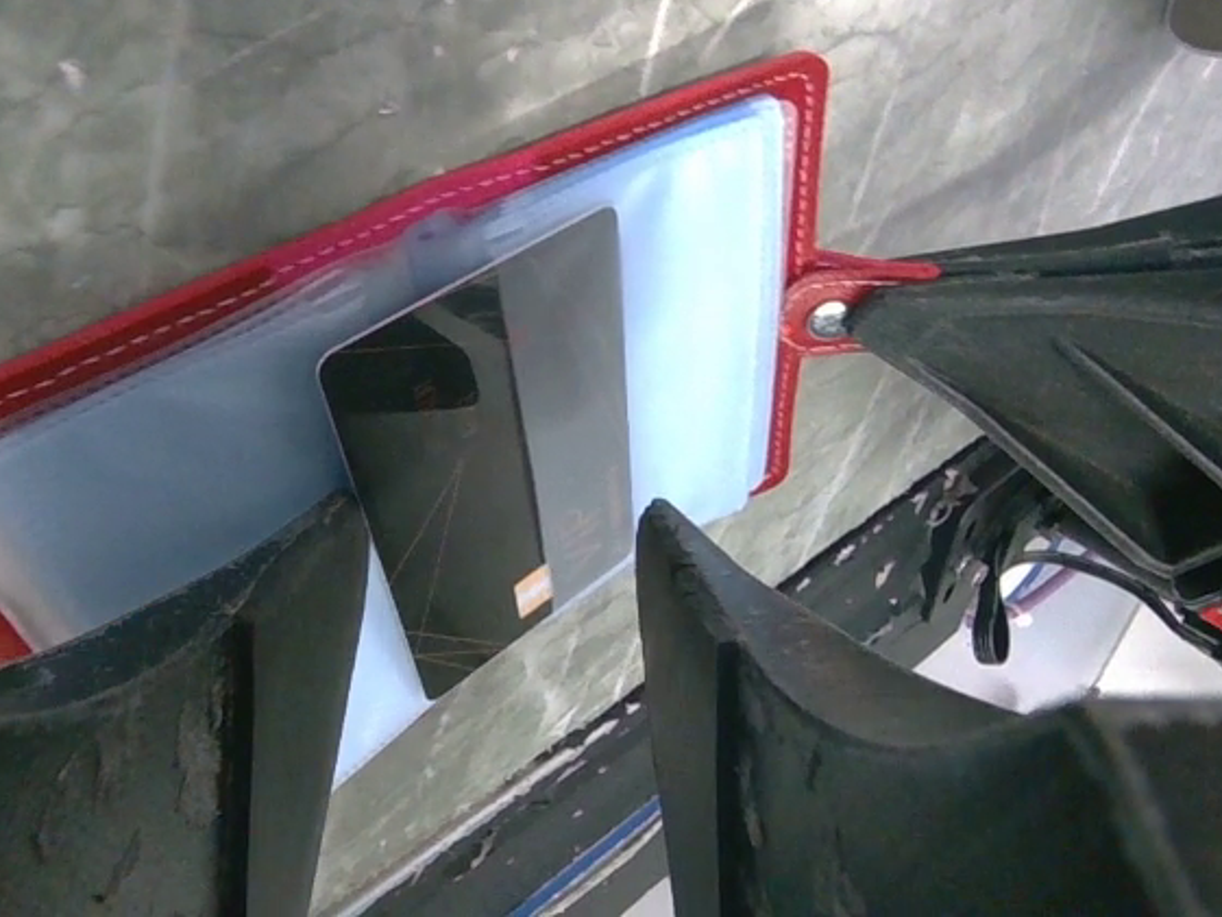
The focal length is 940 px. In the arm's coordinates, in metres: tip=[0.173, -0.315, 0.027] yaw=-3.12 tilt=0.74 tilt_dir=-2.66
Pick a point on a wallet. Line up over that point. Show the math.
Wallet: pixel (62, 486)
Spot straight below the gripper: (466, 483)
Error right in the picture ≈ -0.057 m
Error up in the picture ≈ 0.022 m
Picture right, in the arm's axes = (cos(yaw), sin(yaw)) = (cos(-3.12), sin(-3.12)) = (-1.000, -0.022)
Picture up, in the arm's axes = (-sin(yaw), cos(yaw)) = (0.022, -1.000)
Move = error right × picture right + error up × picture up = -0.057 × (-1.000, -0.022) + 0.022 × (0.022, -1.000) = (0.057, -0.021) m
Goal = tip + move = (0.173, -0.315) + (0.057, -0.021) = (0.230, -0.336) m
Distance to move = √(0.057² + (-0.021)²) = 0.061 m
Lined up already (within 0.02 m)? 0.061 ≥ 0.02, so no
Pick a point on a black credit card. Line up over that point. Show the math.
Black credit card: pixel (473, 393)
Spot straight below the gripper: (466, 483)
Error right in the picture ≈ 0.002 m
Error up in the picture ≈ 0.017 m
Picture right, in the arm's axes = (cos(yaw), sin(yaw)) = (cos(-3.12), sin(-3.12)) = (-1.000, -0.022)
Picture up, in the arm's axes = (-sin(yaw), cos(yaw)) = (0.022, -1.000)
Move = error right × picture right + error up × picture up = 0.002 × (-1.000, -0.022) + 0.017 × (0.022, -1.000) = (-0.002, -0.017) m
Goal = tip + move = (0.173, -0.315) + (-0.002, -0.017) = (0.171, -0.332) m
Distance to move = √((-0.002)² + (-0.017)²) = 0.017 m
Lined up already (within 0.02 m)? 0.017 < 0.02, so yes
